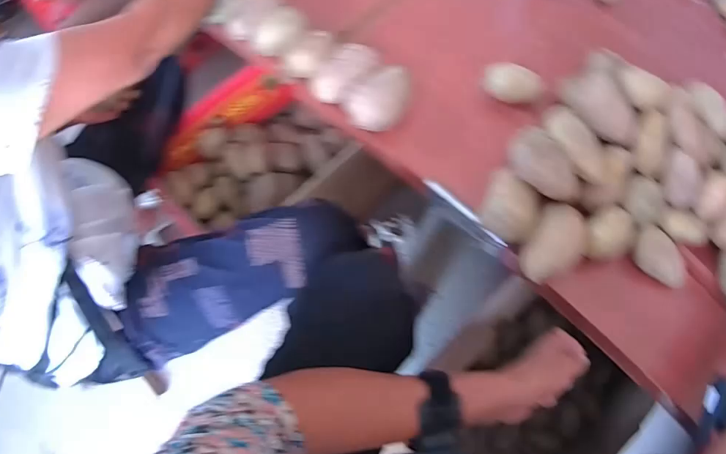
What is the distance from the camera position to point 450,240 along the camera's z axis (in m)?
0.894

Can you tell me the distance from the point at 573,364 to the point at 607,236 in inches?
5.45

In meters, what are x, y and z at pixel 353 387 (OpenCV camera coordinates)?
(-0.006, 0.126, 0.338)

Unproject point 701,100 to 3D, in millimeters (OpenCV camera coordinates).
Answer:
(404, -136, 406)

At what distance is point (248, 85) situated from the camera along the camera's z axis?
79.1 centimetres

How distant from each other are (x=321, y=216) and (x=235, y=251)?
10.0cm

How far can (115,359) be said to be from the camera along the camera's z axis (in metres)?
0.518

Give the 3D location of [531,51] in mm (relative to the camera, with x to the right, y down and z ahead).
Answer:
(239, -237, 562)

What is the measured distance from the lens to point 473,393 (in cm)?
35.1

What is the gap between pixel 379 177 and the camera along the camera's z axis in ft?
2.369

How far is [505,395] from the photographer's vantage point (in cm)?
35.7

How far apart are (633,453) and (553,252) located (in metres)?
0.336

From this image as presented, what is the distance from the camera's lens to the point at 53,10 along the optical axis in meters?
1.005

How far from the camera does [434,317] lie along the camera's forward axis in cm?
83.8

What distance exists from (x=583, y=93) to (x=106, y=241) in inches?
23.17

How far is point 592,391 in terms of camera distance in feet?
2.219
